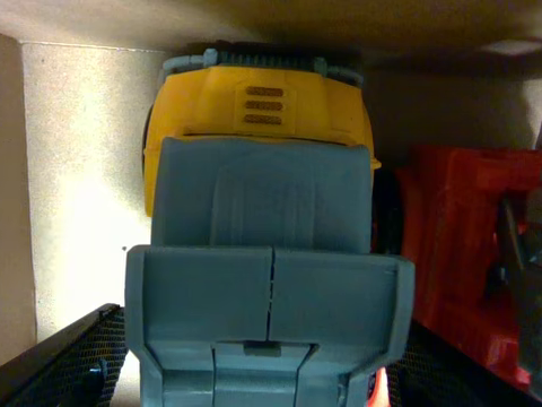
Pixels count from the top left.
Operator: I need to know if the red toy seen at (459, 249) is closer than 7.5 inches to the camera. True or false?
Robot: true
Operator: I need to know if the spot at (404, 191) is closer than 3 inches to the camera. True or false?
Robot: false
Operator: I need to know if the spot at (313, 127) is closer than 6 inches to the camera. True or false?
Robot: true
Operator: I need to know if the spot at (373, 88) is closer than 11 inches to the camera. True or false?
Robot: true
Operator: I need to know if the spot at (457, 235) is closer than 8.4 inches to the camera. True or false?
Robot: true
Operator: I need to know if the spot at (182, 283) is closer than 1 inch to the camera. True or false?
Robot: false
